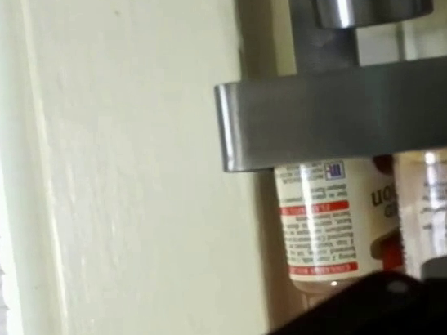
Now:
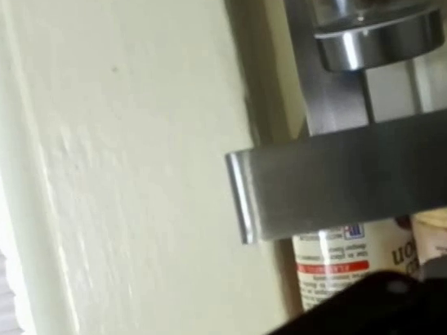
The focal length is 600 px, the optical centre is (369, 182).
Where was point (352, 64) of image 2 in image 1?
[343, 22]
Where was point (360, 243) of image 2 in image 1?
[341, 184]
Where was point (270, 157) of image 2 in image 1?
[257, 91]
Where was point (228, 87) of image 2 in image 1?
[224, 38]
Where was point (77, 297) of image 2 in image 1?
[61, 229]
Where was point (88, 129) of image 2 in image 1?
[86, 68]
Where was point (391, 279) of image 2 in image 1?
on the gripper
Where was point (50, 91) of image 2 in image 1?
[52, 28]
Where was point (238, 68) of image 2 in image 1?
[235, 21]
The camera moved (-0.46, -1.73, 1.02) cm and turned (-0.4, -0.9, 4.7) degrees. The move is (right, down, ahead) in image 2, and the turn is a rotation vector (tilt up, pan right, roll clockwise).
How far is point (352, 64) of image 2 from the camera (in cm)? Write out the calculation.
Match in image 1: (343, 22)
Lens distortion: small
Corrected for the turn = (343, 22) rotated by (0.4, 0.9, -4.7) degrees = (339, 20)
Shift in y = 20 - 64 = -44 px
Pixels from centre = 20 - 182 = -162 px
Depth = (focal length × move down - pixels from centre × move ahead) / shift = (600 × (-1.73) - (-162) × 1.02) / (-44) = (-1038 - (-165.24)) / (-44) = -872.76 / (-44) = 19.8 cm
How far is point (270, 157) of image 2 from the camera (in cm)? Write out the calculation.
Match in image 1: (257, 91)
Lens distortion: small
Corrected for the turn = (257, 91) rotated by (0.4, 0.9, -4.7) degrees = (259, 96)
Shift in y = 96 - 157 = -61 px
Pixels from centre = 96 - 182 = -86 px
Depth = (focal length × move down - pixels from centre × move ahead) / shift = (600 × (-1.73) - (-86) × 1.02) / (-61) = (-1038 - (-87.72)) / (-61) = -950.28 / (-61) = 15.6 cm
